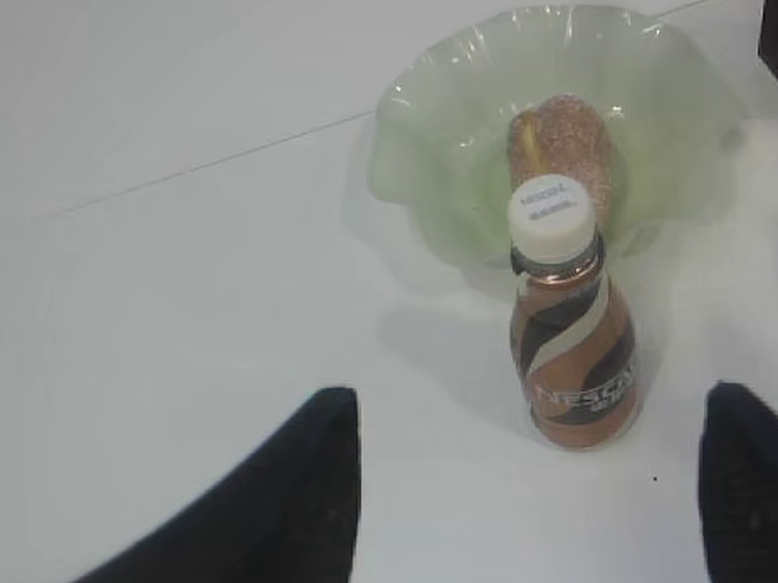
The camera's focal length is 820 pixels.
**From the tips of the fingers, how far forward along the approach axis is the bottle at [572, 338]?**
Roughly 7.8 inches.

**In order to align with the bottle at [572, 338], should the arm translate left or right?**
Right.

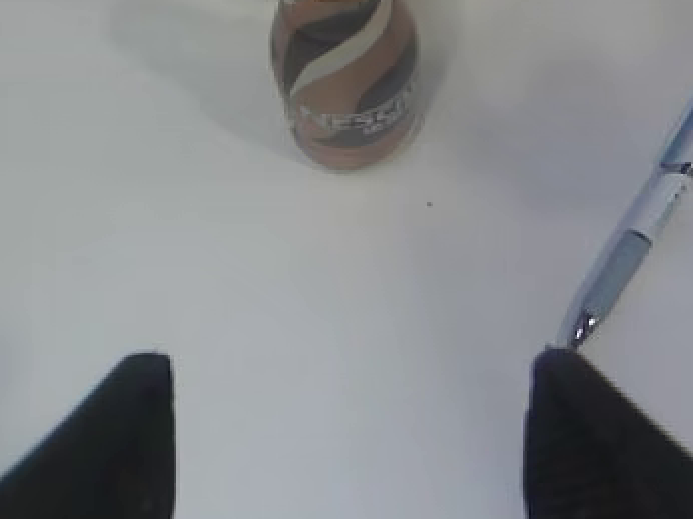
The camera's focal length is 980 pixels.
**From the tips of the fingers, how far forward along the approach axis is the coffee bottle at [347, 75]?**
Roughly 9.3 inches.

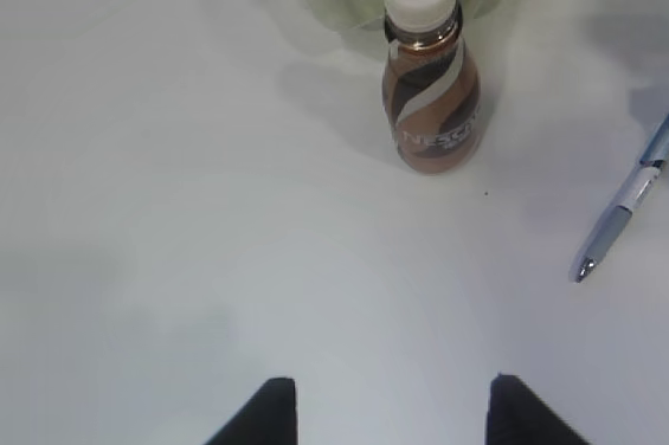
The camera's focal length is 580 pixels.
**From the tips of the fingers, how far forward along the approach axis is the blue-grey pen?**
Roughly 10.5 inches.

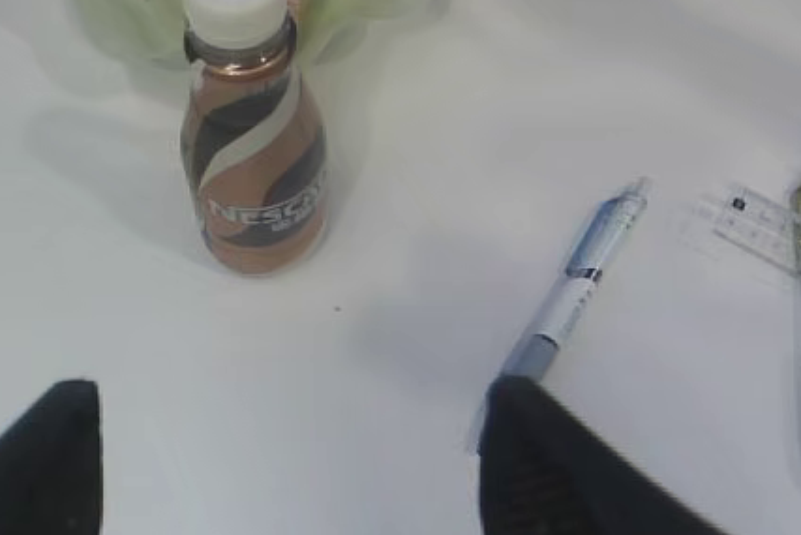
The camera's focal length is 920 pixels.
**From the tips of the fingers, how far forward along the approach axis is the coffee bottle at [250, 119]?**
Roughly 7.9 inches.

